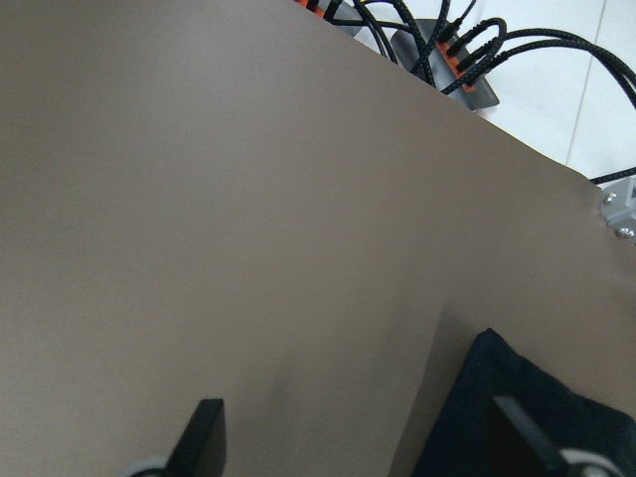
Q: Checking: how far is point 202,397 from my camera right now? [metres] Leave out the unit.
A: 0.213
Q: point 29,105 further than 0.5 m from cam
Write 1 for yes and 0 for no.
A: 0
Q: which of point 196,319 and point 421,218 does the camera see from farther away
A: point 421,218
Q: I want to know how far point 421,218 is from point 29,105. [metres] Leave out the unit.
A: 0.223
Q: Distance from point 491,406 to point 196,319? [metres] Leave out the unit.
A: 0.141
